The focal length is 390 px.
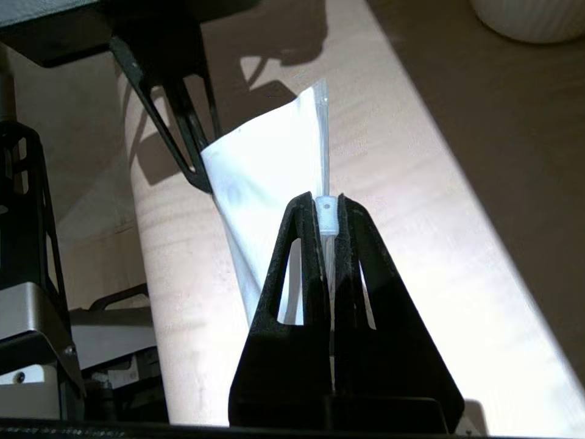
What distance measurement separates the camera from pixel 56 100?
55.51 inches

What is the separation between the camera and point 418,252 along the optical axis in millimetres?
219

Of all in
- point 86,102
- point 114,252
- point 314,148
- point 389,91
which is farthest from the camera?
point 86,102

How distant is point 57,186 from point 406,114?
1.31m

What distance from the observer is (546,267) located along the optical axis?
0.674 ft

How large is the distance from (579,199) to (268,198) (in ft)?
0.60

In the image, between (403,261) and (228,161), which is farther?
(403,261)

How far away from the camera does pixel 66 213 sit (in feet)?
3.98

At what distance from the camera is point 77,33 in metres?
0.16

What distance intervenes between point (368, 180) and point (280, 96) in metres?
0.09

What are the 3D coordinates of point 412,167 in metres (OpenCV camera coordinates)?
(0.073, -0.032, 0.238)

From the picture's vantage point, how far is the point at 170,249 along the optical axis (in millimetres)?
244

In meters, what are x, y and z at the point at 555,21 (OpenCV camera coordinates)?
(0.160, -0.120, 0.237)

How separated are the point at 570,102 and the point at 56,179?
1.40 metres

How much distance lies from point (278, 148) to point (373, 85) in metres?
0.15

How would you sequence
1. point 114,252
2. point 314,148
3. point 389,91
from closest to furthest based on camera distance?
point 314,148 → point 389,91 → point 114,252

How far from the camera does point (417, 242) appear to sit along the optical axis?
22.1cm

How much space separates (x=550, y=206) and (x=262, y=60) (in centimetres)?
21.0

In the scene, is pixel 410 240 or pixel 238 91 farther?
pixel 238 91

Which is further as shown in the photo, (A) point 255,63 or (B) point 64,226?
(B) point 64,226

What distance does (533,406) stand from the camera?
0.18m

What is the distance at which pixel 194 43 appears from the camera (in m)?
0.17

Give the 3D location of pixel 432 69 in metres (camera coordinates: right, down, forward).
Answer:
(0.093, -0.100, 0.263)
